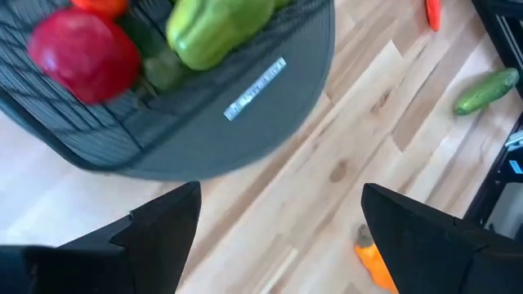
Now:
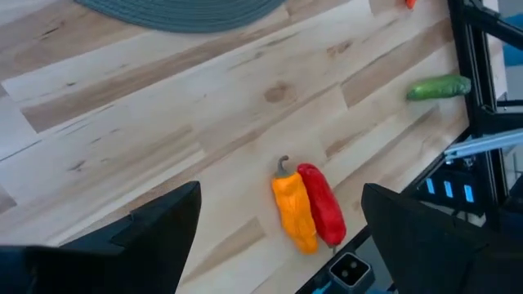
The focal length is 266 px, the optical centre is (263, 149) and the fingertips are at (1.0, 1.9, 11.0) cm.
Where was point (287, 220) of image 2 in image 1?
[377, 277]
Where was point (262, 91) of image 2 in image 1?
[327, 175]
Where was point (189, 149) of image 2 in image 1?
[285, 252]
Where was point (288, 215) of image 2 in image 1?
[378, 274]
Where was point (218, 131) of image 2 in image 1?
[302, 227]
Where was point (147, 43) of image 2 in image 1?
[230, 184]
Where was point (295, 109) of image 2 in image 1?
[357, 177]
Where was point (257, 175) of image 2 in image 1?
[342, 249]
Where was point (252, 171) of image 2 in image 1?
[337, 246]
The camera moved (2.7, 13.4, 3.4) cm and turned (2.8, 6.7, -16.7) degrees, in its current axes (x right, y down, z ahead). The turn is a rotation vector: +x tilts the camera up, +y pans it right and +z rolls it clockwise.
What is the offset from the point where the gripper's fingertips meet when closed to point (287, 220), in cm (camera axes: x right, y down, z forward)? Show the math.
Same point in image 1: (377, 277)
Lens distortion: small
With the camera's turn undone = (377, 277) rotated by (-2.8, -6.7, 16.7) degrees = (302, 312)
Disparity in y = 312 - 220 = 92 px
Pixels from centre = 312 - 149 = 163 px
Depth = (focal length × move down - pixels from centre × move ahead) / disparity = (266 × 13.4 - 163 × 3.4) / 92 = (3564.4 - 554.2) / 92 = 3010.2 / 92 = 32.7 cm
Right of the camera = (x - centre x) × depth / focal length = (287 - 263) × 32.7 / 266 = 3.0 cm
Down from the camera = (y - centre y) × depth / focal length = (220 - 149) × 32.7 / 266 = 8.7 cm
From the fingertips = (right, down, depth) - fingertips = (3.0, 8.7, 32.7) - (1.0, 1.9, 11.0) = (2.0, 6.8, 21.7) cm
Would closing now pinch that exact spot? no
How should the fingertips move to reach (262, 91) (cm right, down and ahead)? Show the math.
Same point in image 1: (327, 175)
Lens distortion: small
With the camera's turn undone = (327, 175) rotated by (-2.8, -6.7, 16.7) degrees = (284, 200)
Disparity in y = 200 - 91 = 109 px
Pixels from centre = 200 - 149 = 51 px
Depth = (focal length × move down - pixels from centre × move ahead) / disparity = (266 × 13.4 - 51 × 3.4) / 109 = (3564.4 - 173.4) / 109 = 3391 / 109 = 31.1 cm
Right of the camera = (x - centre x) × depth / focal length = (262 - 263) × 31.1 / 266 = -0.1 cm
Down from the camera = (y - centre y) × depth / focal length = (91 - 149) × 31.1 / 266 = -6.8 cm
From the fingertips = (right, down, depth) - fingertips = (-0.1, -6.8, 31.1) - (1.0, 1.9, 11.0) = (-1.1, -8.7, 20.1) cm
Would closing now pinch that exact spot? no
